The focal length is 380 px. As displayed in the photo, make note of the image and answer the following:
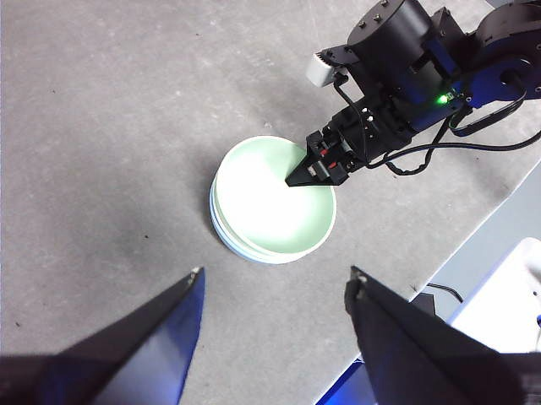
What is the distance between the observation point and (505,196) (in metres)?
0.591

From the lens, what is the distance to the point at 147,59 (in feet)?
1.848

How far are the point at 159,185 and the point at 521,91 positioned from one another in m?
0.384

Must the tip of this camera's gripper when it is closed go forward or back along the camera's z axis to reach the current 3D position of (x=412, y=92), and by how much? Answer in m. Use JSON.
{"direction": "forward", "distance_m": 0.198}

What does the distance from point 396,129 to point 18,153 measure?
429 millimetres

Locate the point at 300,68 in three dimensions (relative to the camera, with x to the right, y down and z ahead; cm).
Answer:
(3.8, -21.8, 62.3)

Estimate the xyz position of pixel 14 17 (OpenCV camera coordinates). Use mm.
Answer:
(-376, -267, 548)

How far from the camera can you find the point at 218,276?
0.440 m

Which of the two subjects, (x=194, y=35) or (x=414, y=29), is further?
(x=194, y=35)

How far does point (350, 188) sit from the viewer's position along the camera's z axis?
536 mm

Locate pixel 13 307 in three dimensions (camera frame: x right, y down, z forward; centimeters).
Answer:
(-26.1, 10.4, 38.3)

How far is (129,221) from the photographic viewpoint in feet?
1.465

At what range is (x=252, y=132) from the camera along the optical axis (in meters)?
0.544

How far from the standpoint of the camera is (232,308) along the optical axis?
1.402ft

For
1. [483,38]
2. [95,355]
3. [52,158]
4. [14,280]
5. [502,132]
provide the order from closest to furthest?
[95,355], [483,38], [14,280], [52,158], [502,132]

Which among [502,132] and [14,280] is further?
[502,132]

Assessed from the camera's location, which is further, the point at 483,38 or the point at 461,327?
the point at 461,327

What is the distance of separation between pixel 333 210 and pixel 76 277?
28.6 centimetres

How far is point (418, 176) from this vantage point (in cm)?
57.4

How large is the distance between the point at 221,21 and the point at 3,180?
402mm

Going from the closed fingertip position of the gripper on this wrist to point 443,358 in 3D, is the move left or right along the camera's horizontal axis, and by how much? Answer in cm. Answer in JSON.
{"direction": "right", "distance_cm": 3.3}

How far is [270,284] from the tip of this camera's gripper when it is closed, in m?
0.324

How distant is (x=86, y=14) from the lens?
578mm

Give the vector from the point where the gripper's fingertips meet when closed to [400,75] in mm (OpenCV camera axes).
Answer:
(104, -134, 191)

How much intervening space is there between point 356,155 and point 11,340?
38.3 cm

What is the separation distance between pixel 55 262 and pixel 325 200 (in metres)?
0.303

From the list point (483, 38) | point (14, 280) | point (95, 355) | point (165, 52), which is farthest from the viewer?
point (165, 52)
